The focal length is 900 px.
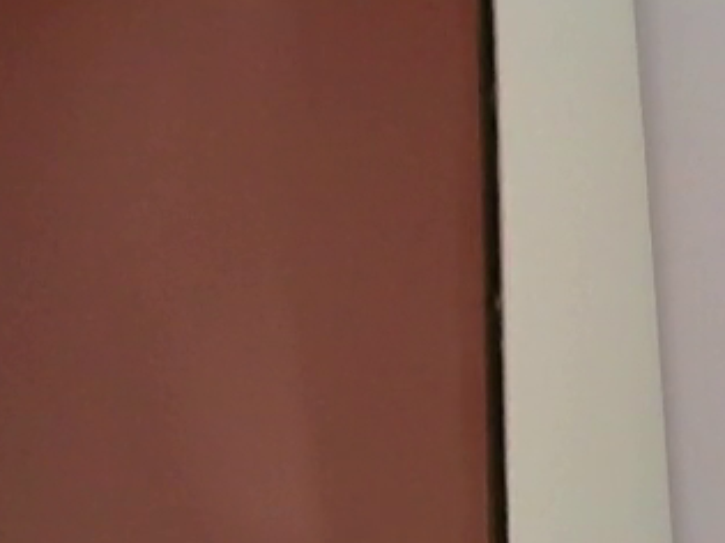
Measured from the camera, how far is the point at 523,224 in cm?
34.5

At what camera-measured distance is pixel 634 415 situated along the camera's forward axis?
461mm

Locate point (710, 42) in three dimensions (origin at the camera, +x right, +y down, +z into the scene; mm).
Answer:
(180, -119, 451)

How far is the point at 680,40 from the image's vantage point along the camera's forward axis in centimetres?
46.0

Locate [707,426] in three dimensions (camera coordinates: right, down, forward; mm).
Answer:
(204, 92, 508)

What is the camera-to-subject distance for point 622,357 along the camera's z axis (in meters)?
0.446

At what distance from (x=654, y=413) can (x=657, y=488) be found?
4.6 centimetres

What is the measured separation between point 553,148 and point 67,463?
263 mm

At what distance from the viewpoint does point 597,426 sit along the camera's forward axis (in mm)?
416

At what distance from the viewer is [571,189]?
38.6 cm

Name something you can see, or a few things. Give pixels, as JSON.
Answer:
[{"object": "box", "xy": [208, 330]}]

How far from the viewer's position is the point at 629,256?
45.6 cm

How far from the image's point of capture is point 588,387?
0.404 meters

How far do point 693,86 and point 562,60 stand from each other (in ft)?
0.403

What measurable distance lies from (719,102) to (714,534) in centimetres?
26.1
